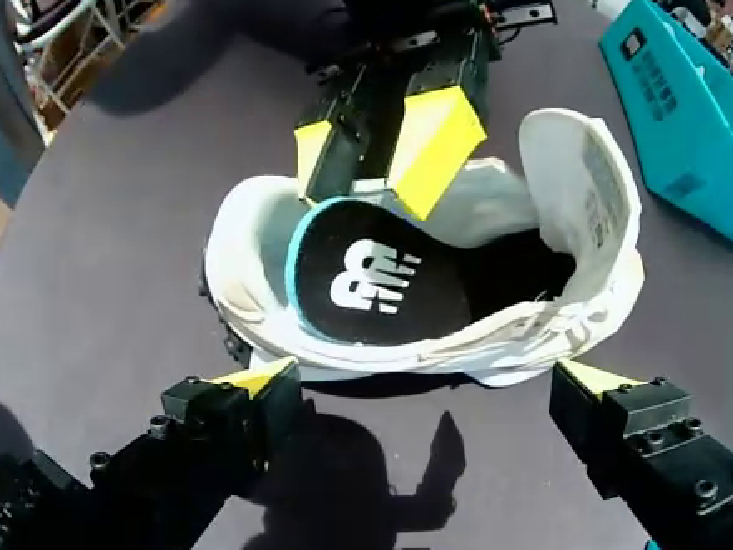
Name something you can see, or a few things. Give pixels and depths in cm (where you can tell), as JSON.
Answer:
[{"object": "dark insole", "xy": [363, 279]}, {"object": "tongue", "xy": [590, 185], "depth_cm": 10.3}]

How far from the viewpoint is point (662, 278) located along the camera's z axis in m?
0.276

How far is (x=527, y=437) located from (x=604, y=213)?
0.183 metres

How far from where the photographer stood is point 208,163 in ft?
0.783

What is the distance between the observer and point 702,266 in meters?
0.296

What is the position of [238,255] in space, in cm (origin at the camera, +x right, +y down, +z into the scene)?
(-4.3, -0.6, 11.0)

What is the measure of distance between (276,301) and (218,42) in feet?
1.032

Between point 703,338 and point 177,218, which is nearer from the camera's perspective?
point 177,218

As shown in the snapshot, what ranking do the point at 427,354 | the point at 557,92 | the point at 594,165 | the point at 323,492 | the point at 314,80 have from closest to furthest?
the point at 594,165
the point at 427,354
the point at 323,492
the point at 314,80
the point at 557,92

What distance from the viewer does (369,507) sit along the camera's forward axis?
0.610 ft

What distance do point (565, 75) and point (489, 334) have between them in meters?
0.435

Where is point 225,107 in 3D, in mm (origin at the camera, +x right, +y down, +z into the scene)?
(-126, -136, 257)

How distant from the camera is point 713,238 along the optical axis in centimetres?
32.1

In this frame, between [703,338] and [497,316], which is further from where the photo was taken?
[703,338]

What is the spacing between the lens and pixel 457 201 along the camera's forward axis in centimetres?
15.5

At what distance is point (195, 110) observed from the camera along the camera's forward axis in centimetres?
25.1

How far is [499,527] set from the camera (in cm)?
18.7

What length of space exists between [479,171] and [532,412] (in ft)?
0.586
